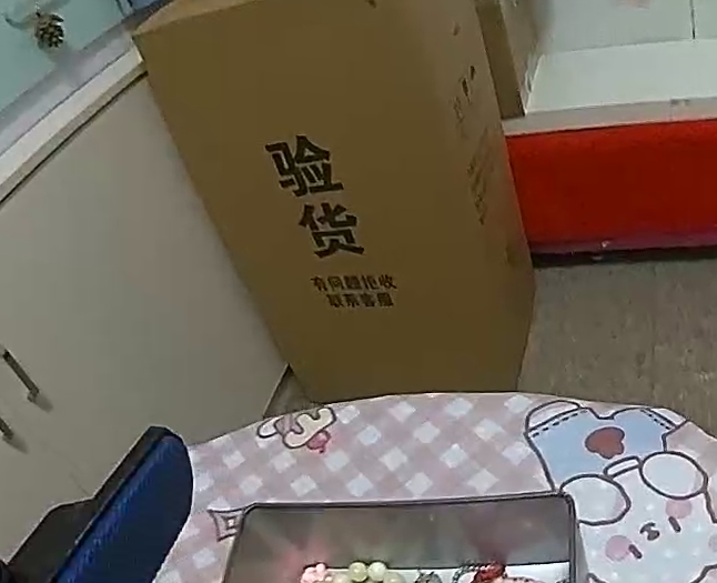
Depth-wise, of the spot at (271, 24) and the spot at (153, 498), the nearer is the spot at (153, 498).
Depth-wise, of the spot at (314, 345) and the spot at (424, 188), the nearer is the spot at (424, 188).
The straight-line distance between the spot at (153, 498) and the spot at (158, 121) is 1022mm.
The camera sees the spot at (491, 32) at a depth of 1144mm.
Between the spot at (158, 121) and the spot at (609, 231), the one that comes first in depth is the spot at (158, 121).
